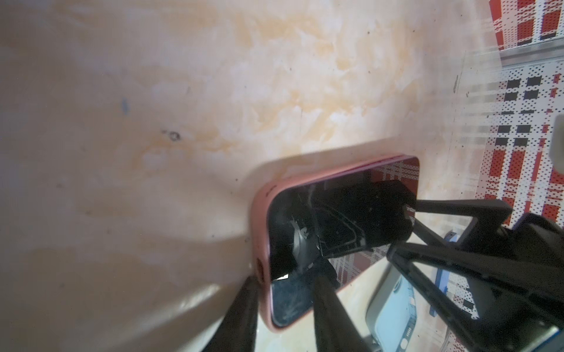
[request] Estimate depth: the pink case near 258,219. I need it in centimetres. Number only.
[reply] 8.8
[request] Please estimate how far pixel 421,94 lies from pixel 256,207. I need it in centimetres. Number only.
[reply] 20.0
[request] How far away from the viewer does pixel 358,54 sit, in centimetres? Number only.
[reply] 12.3
[request] depth from camera for pixel 211,37
I need it in centimetres. Number only.
[reply] 7.0
